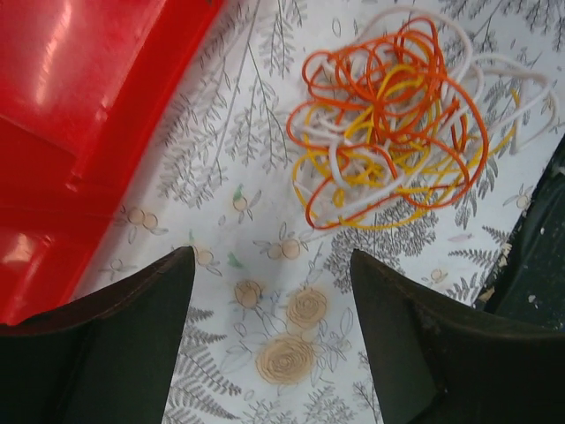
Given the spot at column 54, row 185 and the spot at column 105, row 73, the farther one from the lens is the spot at column 105, row 73.
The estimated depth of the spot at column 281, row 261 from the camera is 21 centimetres.
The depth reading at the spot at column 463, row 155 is 21 centimetres.
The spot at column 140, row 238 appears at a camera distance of 20 centimetres.
